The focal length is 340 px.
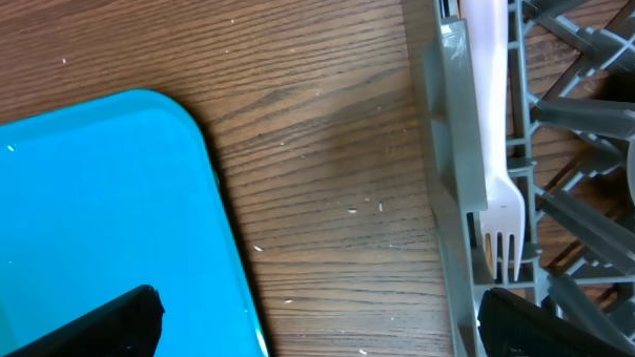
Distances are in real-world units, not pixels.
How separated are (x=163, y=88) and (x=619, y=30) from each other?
27.8 centimetres

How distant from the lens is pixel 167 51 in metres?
0.244

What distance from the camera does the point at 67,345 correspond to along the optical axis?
6.2 cm

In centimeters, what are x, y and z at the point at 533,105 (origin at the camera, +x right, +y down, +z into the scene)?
(11.9, -4.0, 18.6)

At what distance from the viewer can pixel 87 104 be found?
0.833ft

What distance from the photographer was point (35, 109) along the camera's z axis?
11.13 inches

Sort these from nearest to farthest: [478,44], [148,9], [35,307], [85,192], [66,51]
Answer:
1. [478,44]
2. [148,9]
3. [66,51]
4. [85,192]
5. [35,307]

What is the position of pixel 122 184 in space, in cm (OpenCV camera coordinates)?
(-15.9, 0.5, 27.7)

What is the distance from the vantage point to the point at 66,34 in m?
0.259

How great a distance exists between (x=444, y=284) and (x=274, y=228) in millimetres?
128

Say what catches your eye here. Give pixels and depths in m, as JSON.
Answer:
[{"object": "fork", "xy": [491, 150], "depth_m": 0.174}]

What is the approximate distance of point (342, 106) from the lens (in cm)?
22.5

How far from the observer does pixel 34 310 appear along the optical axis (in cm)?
33.9

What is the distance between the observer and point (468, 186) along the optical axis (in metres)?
0.120

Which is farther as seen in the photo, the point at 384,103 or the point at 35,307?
the point at 35,307

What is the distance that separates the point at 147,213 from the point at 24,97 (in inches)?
5.59

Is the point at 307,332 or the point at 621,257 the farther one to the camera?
the point at 307,332

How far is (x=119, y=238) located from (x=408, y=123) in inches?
10.04
